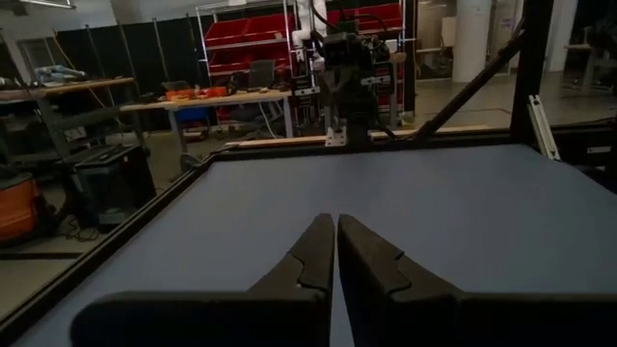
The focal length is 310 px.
As far as I can tell, the spot at (228,206) is 546 millimeters from the camera.
A string stretched from the spot at (361,184) to the spot at (163,120) would measure 5053 millimeters.
Relative to the camera, the spot at (361,184) sits at a depth of 572 millimeters.
The spot at (191,247) sits 435 millimeters from the camera.
